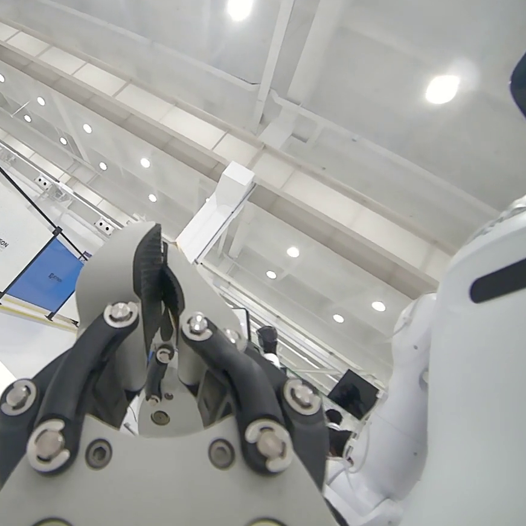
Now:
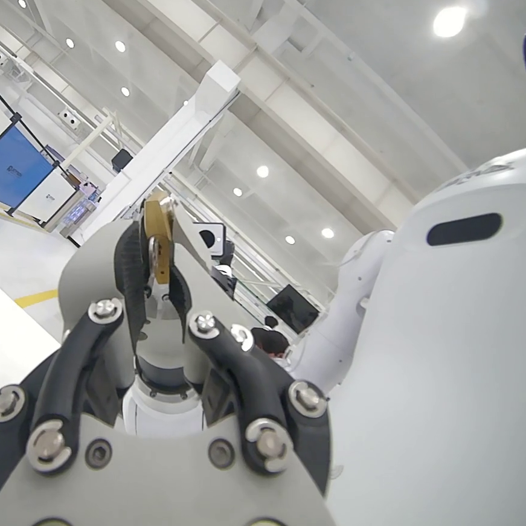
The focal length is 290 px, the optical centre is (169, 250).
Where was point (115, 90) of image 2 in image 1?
[143, 198]
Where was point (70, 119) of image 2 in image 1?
[105, 227]
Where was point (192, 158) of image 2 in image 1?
[220, 248]
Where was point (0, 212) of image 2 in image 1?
[41, 317]
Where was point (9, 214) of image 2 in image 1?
[49, 318]
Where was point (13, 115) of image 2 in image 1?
[55, 228]
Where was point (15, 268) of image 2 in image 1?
hidden
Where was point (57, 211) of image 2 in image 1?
hidden
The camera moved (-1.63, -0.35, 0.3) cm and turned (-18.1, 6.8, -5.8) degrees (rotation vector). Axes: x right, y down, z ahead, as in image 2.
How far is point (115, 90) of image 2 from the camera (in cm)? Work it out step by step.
Match in image 1: (143, 198)
Lens distortion: small
Without the rotation = (143, 198) rotated by (18.1, -6.8, 5.8) degrees = (114, 87)
Parallax in y = 87 - 90 = -3 px, too small to triangulate
Estimated depth ≈ 818.8 cm
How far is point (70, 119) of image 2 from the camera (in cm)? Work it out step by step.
Match in image 1: (105, 227)
Lens distortion: small
Without the rotation = (105, 227) rotated by (18.1, -6.8, 5.8) degrees = (68, 117)
Parallax in x = 68 - 70 = -2 px, too small to triangulate
Estimated depth ≈ 771.8 cm
